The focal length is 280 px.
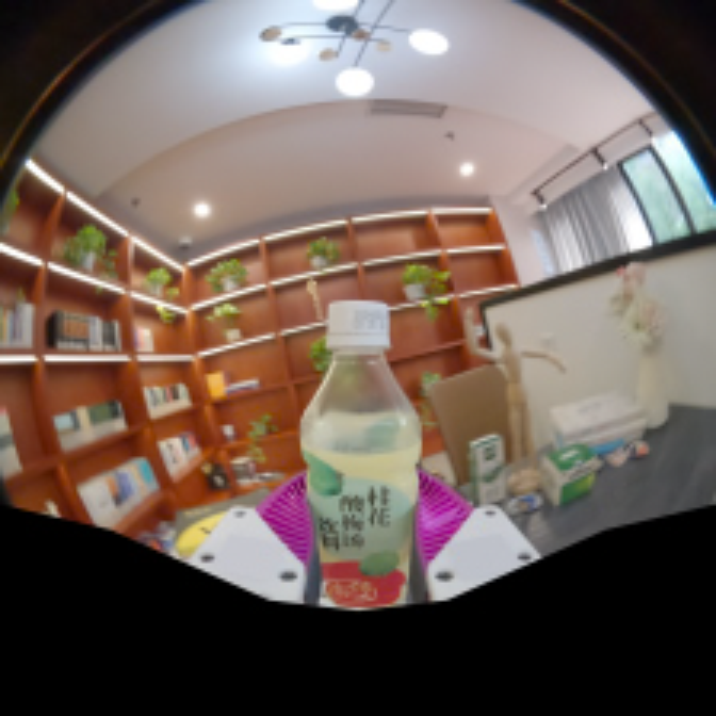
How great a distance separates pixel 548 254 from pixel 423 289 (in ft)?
5.63

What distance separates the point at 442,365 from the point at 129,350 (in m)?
2.62

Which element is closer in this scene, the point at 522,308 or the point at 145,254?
the point at 522,308

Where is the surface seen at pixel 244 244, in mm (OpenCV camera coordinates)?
(-1055, -1025, 2259)

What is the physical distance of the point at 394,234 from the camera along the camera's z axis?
8.491ft

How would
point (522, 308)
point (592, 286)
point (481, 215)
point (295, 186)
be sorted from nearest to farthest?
point (592, 286) < point (522, 308) < point (295, 186) < point (481, 215)

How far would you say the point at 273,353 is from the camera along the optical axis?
2.44m

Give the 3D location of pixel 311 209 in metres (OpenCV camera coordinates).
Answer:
(-0.446, -1.364, 2.311)

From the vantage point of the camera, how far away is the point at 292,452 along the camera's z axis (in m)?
2.43

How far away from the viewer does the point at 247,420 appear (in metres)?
2.43

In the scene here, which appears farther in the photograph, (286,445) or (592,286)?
(286,445)

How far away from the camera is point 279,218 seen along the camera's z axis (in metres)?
2.32

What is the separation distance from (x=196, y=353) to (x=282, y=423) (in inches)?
40.69

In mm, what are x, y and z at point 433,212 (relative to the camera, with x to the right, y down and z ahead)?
(719, -1411, 2416)

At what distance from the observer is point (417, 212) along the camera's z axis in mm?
2425

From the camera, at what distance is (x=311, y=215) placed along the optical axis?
2356 millimetres

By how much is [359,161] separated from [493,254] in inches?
69.95

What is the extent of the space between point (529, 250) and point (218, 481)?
4013mm

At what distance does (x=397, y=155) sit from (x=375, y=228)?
89.7cm

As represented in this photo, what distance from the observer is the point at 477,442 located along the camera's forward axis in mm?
425

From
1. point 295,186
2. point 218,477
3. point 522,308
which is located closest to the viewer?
point 522,308

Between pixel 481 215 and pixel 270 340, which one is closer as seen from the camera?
pixel 270 340

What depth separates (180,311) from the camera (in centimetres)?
211.1
